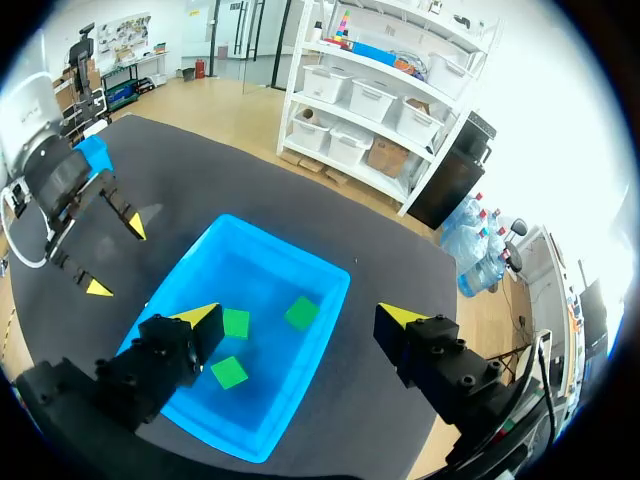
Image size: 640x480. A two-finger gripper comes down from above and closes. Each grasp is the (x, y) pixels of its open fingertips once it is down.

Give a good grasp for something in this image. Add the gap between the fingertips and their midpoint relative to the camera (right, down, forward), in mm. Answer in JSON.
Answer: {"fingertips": [[213, 381], [251, 361]], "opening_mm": 53, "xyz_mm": [-84, 156, 190]}

